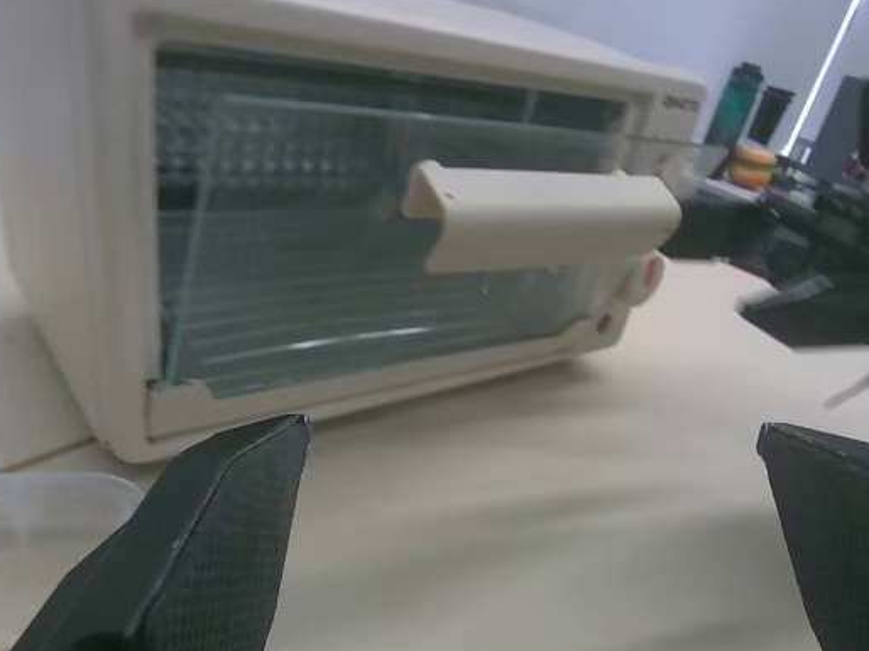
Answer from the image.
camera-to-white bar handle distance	23 centimetres
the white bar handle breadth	4 centimetres
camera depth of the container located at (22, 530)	23 centimetres
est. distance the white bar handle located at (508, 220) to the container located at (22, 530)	20 centimetres
